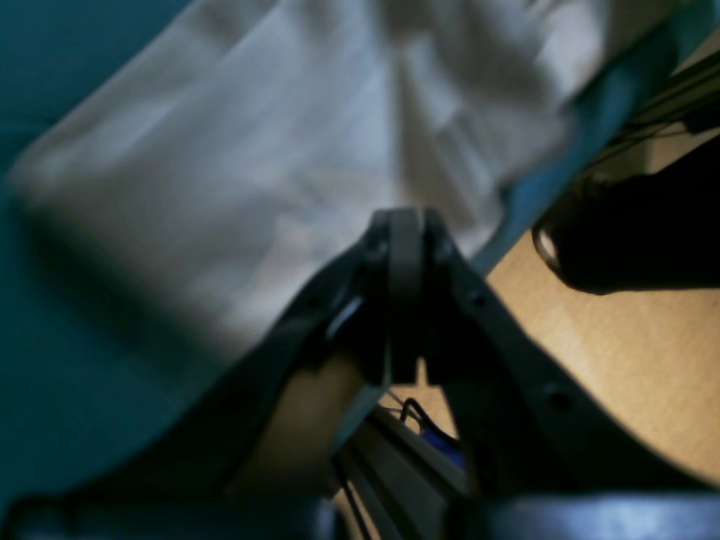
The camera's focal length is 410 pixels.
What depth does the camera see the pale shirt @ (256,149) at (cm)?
19.0
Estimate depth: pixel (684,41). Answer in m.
0.258
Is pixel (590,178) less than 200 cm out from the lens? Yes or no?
yes
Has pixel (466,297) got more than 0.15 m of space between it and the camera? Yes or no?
no
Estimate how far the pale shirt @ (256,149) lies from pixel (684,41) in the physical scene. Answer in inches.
11.7
